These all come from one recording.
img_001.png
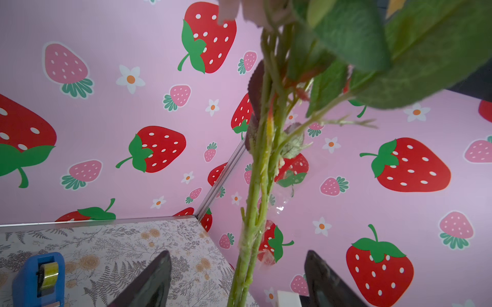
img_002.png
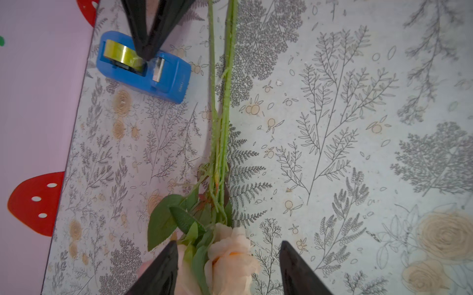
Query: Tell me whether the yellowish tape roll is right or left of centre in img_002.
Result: left
